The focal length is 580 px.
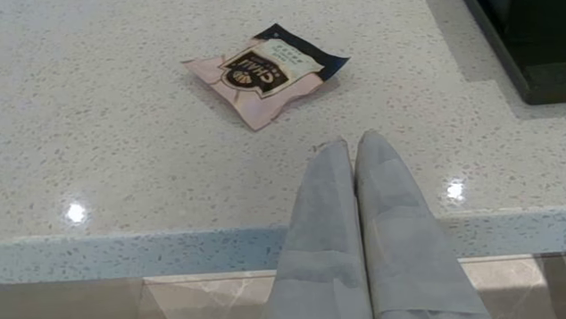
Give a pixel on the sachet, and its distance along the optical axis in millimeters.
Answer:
(264, 72), 396 millimeters

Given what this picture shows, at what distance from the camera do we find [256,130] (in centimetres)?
36.4

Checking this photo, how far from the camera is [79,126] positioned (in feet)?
1.228

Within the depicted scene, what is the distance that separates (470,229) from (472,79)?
5.41 inches

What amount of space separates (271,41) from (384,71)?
0.085 meters

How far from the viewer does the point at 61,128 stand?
1.225 ft

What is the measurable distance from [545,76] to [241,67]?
0.687 feet

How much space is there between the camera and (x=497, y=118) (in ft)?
1.219

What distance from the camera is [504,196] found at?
0.319m

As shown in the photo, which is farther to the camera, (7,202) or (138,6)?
(138,6)

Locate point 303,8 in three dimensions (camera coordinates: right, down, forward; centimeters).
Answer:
(1.7, -12.5, 48.6)

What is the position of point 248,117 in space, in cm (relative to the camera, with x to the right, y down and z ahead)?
(-2.1, -2.6, 36.8)

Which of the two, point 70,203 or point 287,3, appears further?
point 287,3

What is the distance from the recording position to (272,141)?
0.357 m

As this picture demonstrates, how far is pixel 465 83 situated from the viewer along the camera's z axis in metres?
0.400

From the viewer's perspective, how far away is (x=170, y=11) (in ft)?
1.598

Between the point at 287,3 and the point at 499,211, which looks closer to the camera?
the point at 499,211

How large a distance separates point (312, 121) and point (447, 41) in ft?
0.471
